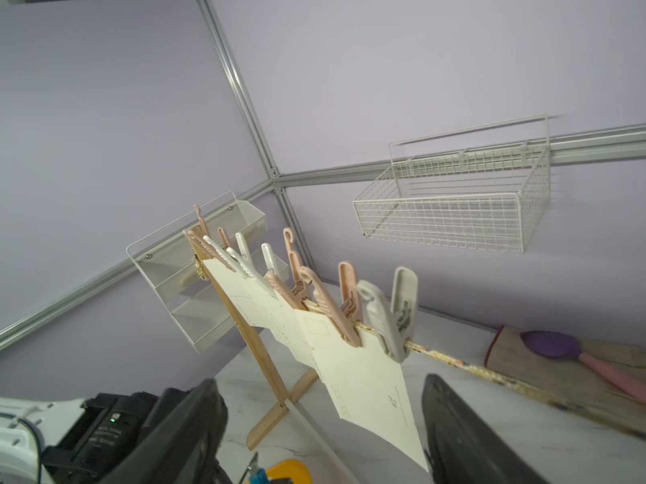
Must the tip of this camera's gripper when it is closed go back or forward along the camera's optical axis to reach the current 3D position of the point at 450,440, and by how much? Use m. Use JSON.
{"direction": "back", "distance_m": 0.018}

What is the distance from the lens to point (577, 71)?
14.12 inches

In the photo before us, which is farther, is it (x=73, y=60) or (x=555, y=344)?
(x=73, y=60)

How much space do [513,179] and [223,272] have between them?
0.493 meters

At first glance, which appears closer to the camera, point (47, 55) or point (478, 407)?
point (478, 407)

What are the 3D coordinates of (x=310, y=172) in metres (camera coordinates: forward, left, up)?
(0.824, 0.039, 0.197)

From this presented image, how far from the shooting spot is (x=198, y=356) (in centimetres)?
83.4

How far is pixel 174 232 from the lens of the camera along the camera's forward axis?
760 millimetres

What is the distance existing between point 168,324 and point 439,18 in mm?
899

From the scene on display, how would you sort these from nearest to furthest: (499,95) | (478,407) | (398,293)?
(398,293) → (499,95) → (478,407)

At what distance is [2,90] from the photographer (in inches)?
20.61

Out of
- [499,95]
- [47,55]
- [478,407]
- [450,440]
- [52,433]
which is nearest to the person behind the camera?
[450,440]

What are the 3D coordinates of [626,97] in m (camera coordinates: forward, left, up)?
(0.343, -0.377, 0.168)

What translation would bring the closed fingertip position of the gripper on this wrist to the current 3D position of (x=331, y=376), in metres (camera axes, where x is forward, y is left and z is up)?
(0.171, -0.010, -0.073)

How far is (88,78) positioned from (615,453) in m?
1.176

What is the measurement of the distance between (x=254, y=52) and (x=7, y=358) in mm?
880

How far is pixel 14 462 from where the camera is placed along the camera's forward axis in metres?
0.265

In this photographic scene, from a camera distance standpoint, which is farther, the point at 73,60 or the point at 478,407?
the point at 73,60

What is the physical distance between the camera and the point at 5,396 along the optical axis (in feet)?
1.859

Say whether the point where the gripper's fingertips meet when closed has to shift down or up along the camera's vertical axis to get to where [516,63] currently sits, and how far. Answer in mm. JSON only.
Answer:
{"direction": "up", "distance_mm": 289}

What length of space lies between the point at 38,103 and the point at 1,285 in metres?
0.366

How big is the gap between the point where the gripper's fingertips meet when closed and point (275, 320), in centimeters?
26.0

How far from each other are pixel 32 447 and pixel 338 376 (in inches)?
12.19

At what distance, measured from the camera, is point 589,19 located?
0.330 metres

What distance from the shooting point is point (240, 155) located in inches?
34.36

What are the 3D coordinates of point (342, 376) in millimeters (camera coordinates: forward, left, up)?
(247, -17, -112)

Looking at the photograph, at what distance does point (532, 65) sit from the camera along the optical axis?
38.2 cm
